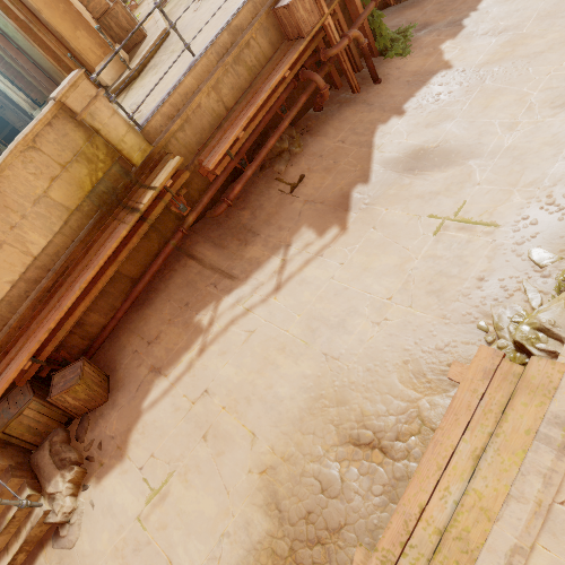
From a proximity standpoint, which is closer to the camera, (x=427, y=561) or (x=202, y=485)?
(x=427, y=561)

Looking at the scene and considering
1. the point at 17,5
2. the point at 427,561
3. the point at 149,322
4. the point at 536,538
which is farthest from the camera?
the point at 17,5

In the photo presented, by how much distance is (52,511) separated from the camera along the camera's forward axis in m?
4.86

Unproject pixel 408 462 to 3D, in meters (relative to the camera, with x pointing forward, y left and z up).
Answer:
(3.61, -1.28, -1.84)

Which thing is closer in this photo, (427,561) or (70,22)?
(427,561)

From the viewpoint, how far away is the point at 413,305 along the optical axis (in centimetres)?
491

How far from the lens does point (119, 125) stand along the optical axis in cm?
619

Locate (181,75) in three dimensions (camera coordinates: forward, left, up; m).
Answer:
(6.77, 1.85, 3.79)

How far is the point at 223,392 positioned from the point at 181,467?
3.57 ft

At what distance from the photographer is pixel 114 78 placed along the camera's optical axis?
31.2ft

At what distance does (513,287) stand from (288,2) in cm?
646

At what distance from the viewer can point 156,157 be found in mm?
6718

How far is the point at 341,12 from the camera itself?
8.23 m

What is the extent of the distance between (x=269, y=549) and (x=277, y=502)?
1.45 feet

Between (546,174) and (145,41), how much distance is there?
1034 cm

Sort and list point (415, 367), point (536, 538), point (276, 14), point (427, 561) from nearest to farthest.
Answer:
point (536, 538)
point (427, 561)
point (415, 367)
point (276, 14)

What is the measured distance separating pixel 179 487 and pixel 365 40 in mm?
9253

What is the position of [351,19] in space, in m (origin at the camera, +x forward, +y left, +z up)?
(8.87, -1.68, 6.32)

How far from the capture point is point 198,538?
4184mm

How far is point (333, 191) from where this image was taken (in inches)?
281

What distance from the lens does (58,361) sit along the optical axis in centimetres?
643

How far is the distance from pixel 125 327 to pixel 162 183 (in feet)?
8.97

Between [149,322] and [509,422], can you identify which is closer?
[509,422]
